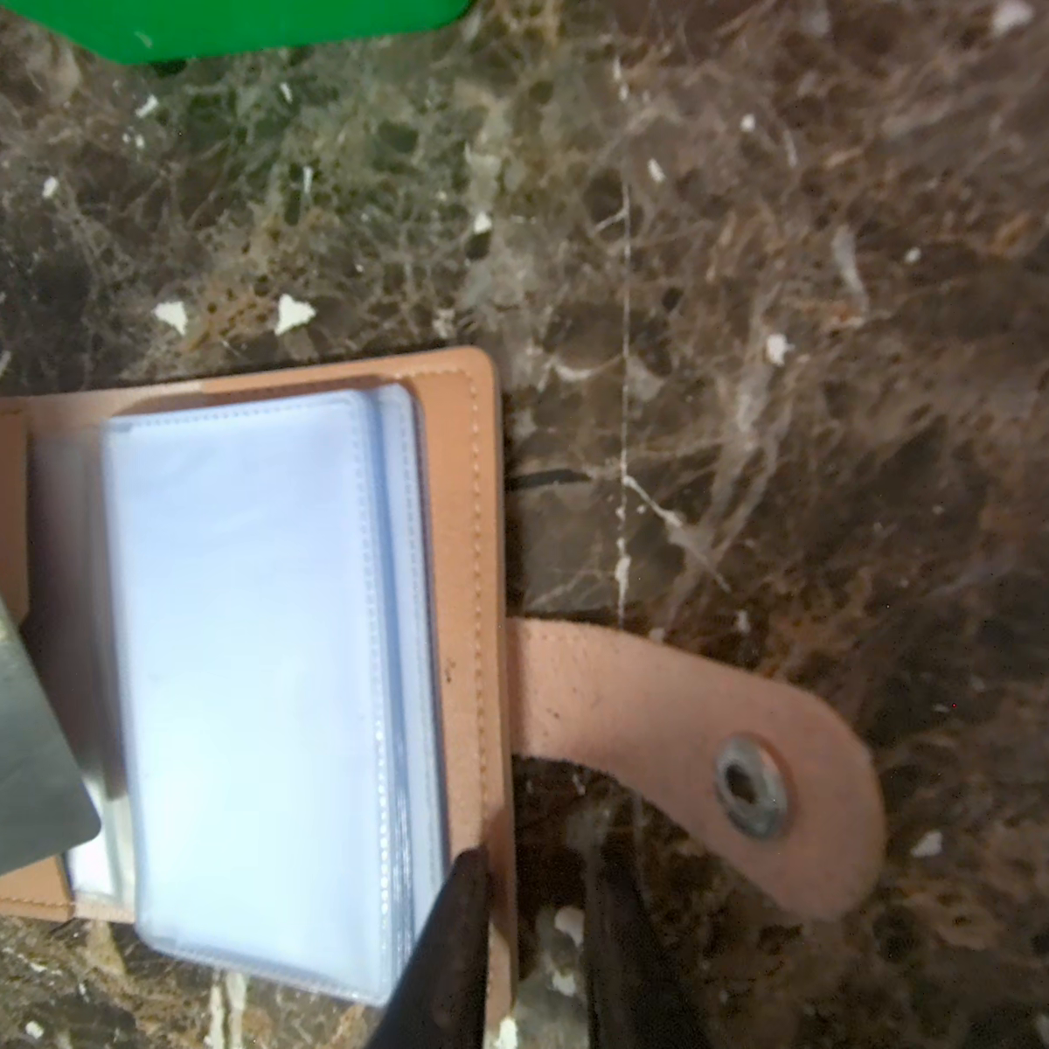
(1) Give the depth of the card holder at [267, 533] relative to the camera. Tell me briefly.
Solution: The card holder at [267, 533] has a depth from the camera of 9.9 centimeters.
(2) What's the end-to-end length of the card holder at [267, 533]? Tell me briefly.
Solution: The object referred to as the card holder at [267, 533] is roughly 9.3 centimeters long.
